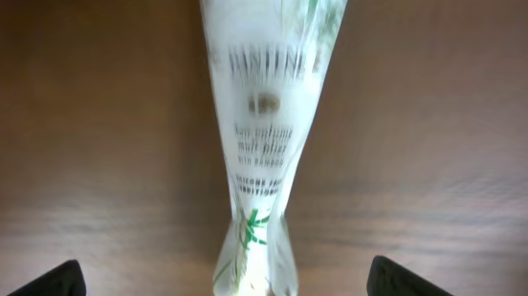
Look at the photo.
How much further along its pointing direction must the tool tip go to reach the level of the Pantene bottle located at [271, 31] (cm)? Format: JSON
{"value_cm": 4.6}
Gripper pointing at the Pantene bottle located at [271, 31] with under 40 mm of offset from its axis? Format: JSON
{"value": false}
